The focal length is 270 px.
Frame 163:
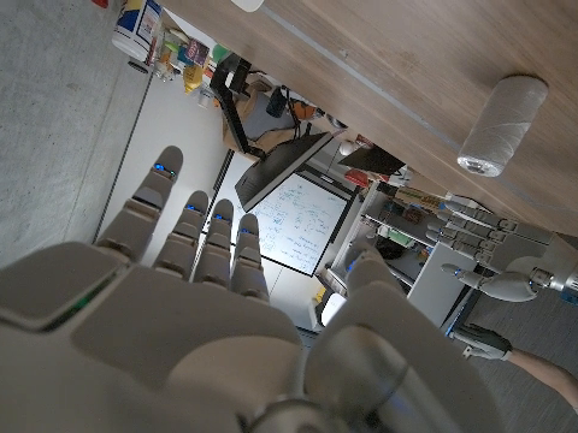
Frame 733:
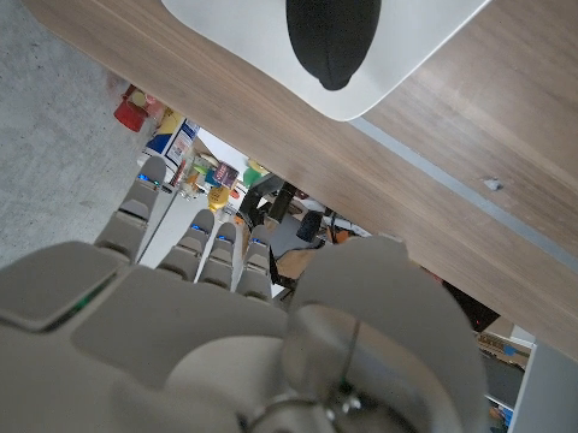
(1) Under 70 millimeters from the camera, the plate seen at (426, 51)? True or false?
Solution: false
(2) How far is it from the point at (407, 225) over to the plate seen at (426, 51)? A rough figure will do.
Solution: 317 millimeters
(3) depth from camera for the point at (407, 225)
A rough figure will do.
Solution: 453 millimeters
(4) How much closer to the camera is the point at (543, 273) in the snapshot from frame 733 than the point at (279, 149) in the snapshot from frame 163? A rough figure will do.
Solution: 735 millimeters
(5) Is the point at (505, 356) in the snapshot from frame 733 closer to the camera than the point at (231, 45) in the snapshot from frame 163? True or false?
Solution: false
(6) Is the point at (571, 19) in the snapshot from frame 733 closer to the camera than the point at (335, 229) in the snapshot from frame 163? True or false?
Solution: true
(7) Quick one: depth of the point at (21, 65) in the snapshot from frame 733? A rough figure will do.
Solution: 435 millimeters
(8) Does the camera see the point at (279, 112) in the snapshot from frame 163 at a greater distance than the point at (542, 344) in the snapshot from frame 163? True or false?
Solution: false
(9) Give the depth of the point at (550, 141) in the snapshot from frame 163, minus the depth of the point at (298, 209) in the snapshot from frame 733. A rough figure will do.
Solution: -746 millimeters
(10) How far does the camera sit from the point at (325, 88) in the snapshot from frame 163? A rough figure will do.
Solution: 615 millimeters
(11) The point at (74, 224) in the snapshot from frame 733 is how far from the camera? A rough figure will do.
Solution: 855 millimeters
